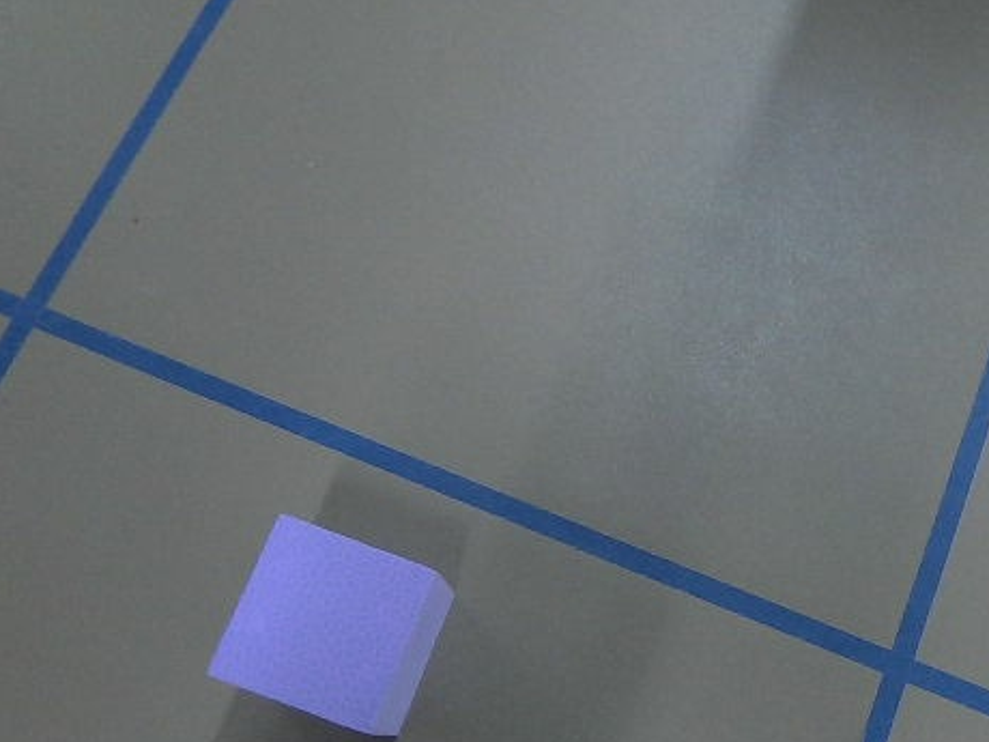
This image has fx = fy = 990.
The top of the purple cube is 6.0 centimetres above the floor.
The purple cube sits 34.6 centimetres from the camera.
